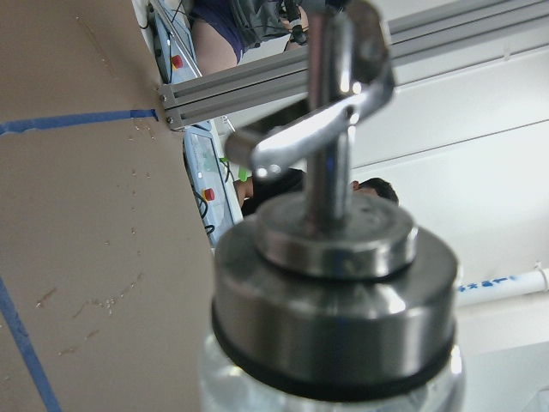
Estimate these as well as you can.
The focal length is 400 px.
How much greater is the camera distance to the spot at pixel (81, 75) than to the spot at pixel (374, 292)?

9.5 inches.

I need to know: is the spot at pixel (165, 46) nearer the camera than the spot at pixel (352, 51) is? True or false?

False.

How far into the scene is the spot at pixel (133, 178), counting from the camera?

18.2 inches.

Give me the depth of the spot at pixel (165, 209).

20.8 inches.

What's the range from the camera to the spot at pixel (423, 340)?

6.6 inches.

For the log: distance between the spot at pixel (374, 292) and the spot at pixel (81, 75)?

14.9 inches.

